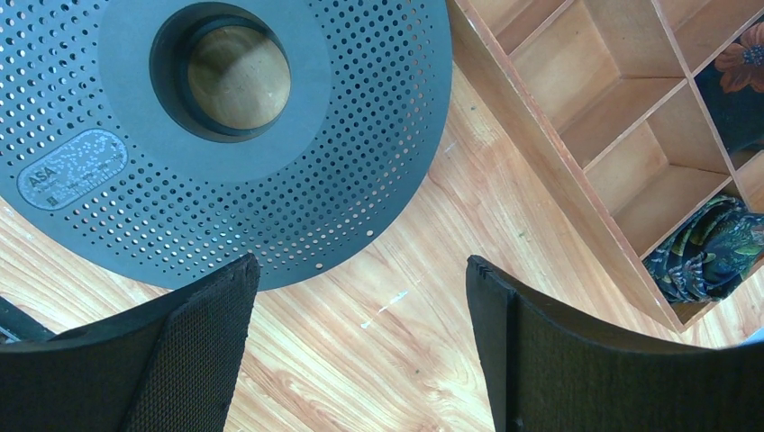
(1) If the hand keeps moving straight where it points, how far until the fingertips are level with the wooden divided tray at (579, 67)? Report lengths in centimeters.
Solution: 16.0 cm
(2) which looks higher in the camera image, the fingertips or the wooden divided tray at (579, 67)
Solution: The wooden divided tray at (579, 67)
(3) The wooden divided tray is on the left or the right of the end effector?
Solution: Right
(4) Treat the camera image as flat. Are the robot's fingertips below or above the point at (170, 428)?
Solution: Above
